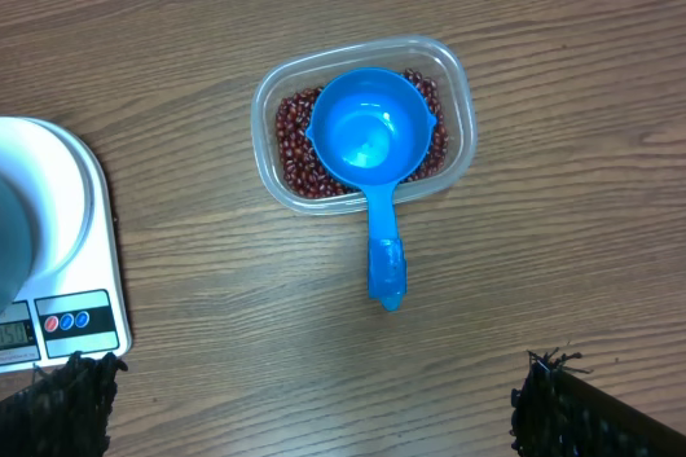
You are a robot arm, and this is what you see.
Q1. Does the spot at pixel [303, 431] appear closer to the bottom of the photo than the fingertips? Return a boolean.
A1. true

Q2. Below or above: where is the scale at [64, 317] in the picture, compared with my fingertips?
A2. above

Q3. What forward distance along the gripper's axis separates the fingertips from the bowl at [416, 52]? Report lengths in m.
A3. 0.264 m

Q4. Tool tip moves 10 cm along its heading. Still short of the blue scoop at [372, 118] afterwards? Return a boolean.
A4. true

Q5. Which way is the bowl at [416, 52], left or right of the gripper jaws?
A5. right

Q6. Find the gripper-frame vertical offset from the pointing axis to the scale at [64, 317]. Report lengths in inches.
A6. 5.9 in down

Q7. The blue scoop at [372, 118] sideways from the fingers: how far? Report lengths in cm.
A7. 3.9 cm right

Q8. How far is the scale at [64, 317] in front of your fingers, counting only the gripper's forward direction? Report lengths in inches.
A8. 9.0 in

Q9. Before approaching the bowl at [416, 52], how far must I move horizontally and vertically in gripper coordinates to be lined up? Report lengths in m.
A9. 0.068 m right, 0.063 m up

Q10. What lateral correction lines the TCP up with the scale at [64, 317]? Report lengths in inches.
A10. 8.9 in left

